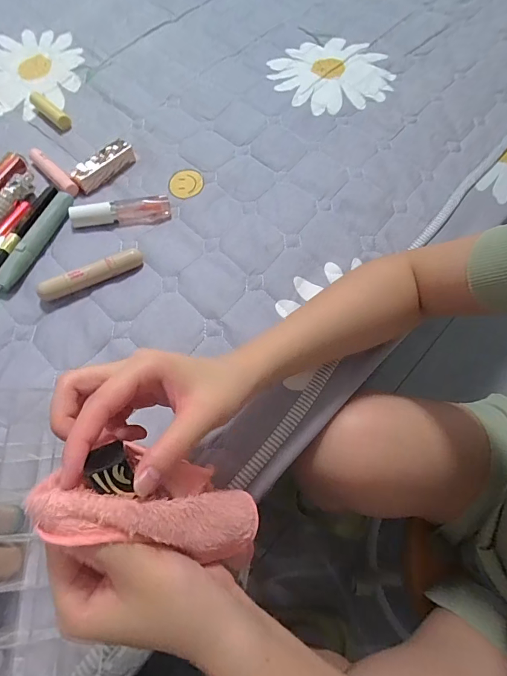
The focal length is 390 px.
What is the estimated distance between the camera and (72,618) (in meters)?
0.185

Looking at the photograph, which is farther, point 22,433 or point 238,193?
point 238,193

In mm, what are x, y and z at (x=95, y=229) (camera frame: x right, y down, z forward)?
(-172, -118, 426)

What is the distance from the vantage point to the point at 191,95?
54.6 centimetres

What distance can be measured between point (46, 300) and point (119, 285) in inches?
2.68

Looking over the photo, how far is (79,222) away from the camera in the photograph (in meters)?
0.421

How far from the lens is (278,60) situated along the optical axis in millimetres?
584

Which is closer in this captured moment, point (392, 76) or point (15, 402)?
point (15, 402)

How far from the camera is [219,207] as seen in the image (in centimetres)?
45.0

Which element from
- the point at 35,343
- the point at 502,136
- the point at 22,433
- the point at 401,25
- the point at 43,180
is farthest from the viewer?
the point at 401,25

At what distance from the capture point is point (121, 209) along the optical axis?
42.9 centimetres

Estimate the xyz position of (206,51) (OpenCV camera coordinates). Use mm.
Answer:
(-72, -436, 595)

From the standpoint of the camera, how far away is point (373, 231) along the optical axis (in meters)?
0.440

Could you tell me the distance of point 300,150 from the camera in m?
0.495

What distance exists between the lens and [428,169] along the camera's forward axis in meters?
0.486

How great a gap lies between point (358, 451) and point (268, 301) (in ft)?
0.539

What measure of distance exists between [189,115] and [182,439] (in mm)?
483

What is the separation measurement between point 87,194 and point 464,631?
0.616m

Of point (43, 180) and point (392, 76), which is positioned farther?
point (392, 76)

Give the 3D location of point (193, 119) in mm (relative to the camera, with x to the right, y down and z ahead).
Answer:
(-81, -294, 526)

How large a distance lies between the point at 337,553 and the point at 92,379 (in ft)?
2.208

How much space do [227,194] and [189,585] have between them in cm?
39.4

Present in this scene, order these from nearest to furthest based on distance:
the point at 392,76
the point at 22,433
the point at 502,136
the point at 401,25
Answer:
the point at 22,433
the point at 502,136
the point at 392,76
the point at 401,25
